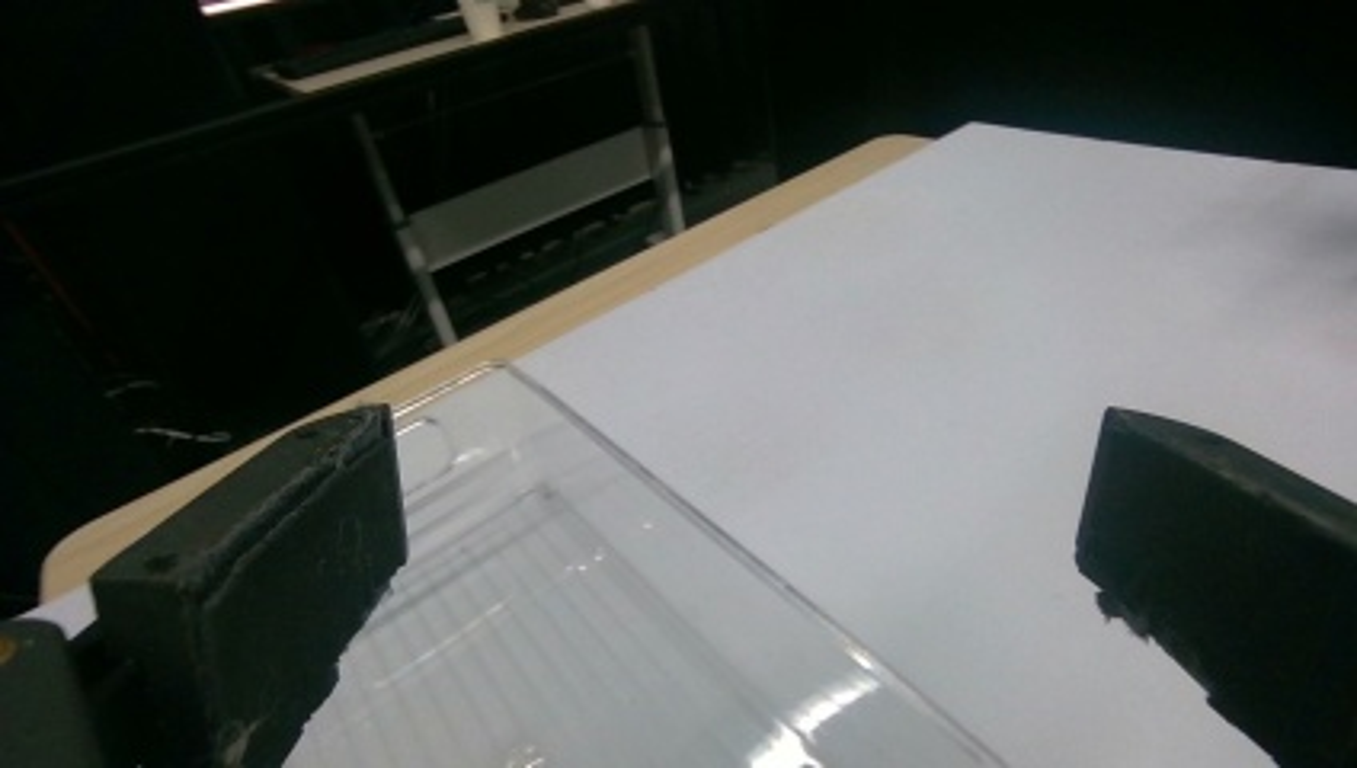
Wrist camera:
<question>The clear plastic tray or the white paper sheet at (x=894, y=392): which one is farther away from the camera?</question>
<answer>the white paper sheet</answer>
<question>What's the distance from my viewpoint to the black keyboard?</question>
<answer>131.8 centimetres</answer>
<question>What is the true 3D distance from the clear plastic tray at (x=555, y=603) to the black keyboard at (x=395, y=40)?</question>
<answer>136.0 centimetres</answer>
